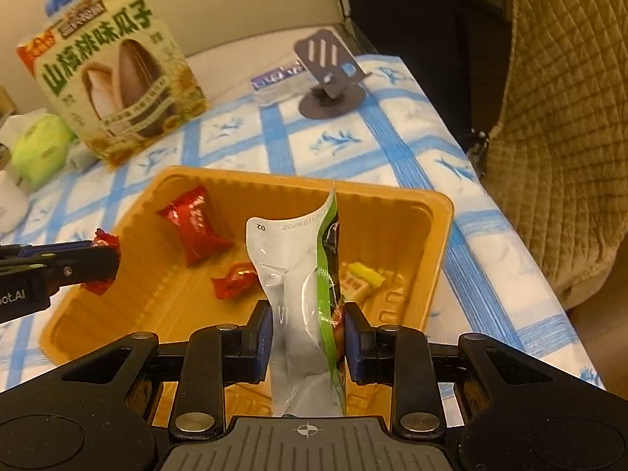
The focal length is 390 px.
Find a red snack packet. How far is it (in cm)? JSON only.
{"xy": [186, 212], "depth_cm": 33.1}
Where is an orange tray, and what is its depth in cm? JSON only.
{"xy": [394, 231], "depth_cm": 27.0}
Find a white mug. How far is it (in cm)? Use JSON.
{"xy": [0, 203], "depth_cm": 49.7}
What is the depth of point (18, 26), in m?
0.912
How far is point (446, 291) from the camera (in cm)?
26.8
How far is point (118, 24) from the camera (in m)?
0.418
